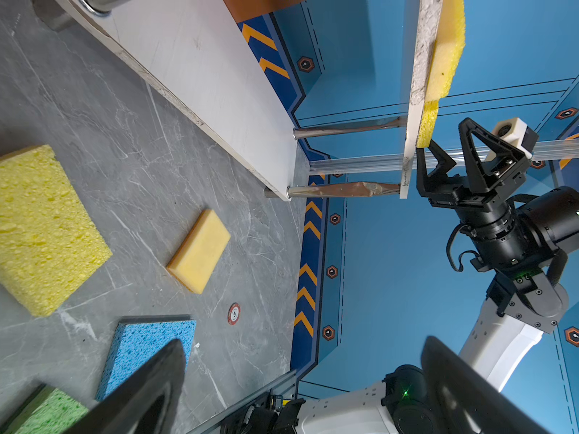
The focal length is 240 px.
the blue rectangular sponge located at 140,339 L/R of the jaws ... left
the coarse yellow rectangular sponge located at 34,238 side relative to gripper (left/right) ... left
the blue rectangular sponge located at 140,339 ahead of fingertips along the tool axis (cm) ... 14.9
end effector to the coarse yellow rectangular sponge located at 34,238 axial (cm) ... 11.5
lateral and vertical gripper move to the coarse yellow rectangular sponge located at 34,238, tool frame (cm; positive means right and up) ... [-22.4, -2.2]
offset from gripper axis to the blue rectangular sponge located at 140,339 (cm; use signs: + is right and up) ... [-20.3, -18.4]
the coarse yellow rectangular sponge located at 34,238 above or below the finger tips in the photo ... above
